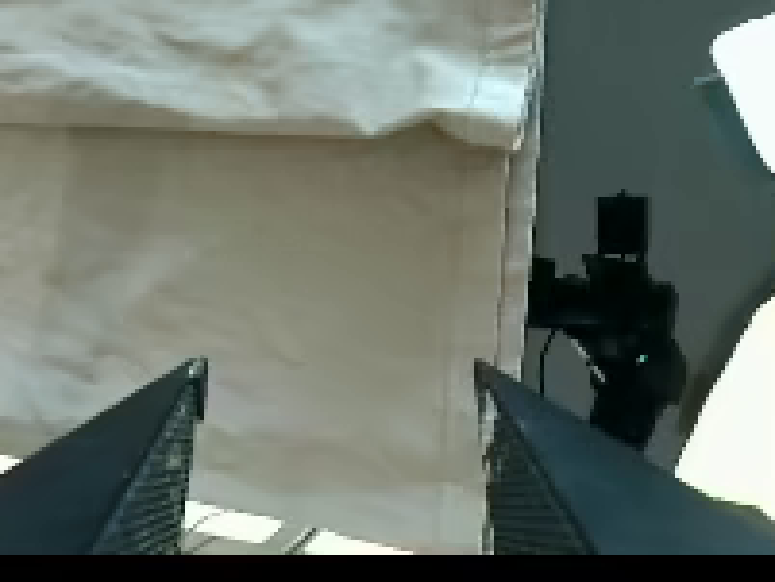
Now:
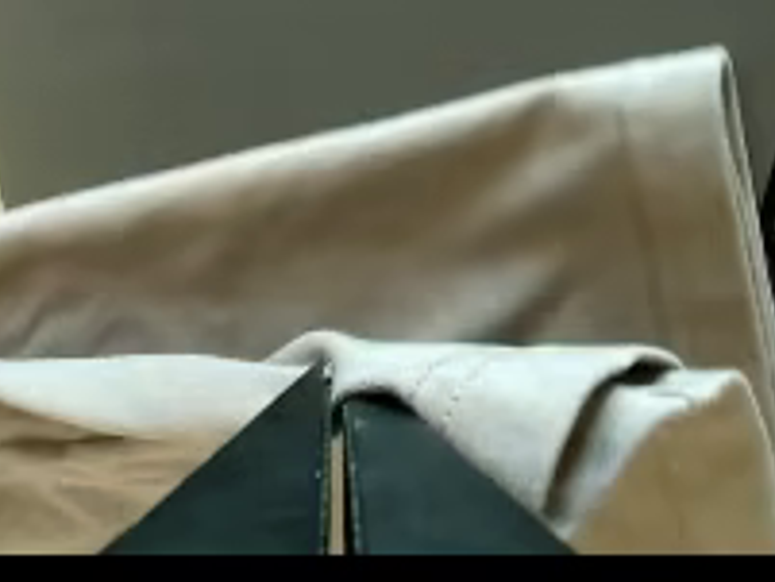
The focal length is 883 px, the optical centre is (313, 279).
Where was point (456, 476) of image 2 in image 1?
on the gripper
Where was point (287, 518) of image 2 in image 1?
on the gripper
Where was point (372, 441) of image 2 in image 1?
on the gripper
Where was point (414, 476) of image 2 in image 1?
on the gripper
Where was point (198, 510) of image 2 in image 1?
on the gripper
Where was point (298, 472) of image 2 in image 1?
on the gripper
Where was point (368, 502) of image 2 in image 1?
on the gripper
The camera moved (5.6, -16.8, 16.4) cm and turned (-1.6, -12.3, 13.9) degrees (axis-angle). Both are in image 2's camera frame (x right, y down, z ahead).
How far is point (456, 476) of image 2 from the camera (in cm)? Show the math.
Same point in image 1: it moves with the camera, so can't triangulate
Estimated depth ≈ 11.8 cm
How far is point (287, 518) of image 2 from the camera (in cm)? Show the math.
Same point in image 1: it moves with the camera, so can't triangulate
Estimated depth ≈ 10.7 cm
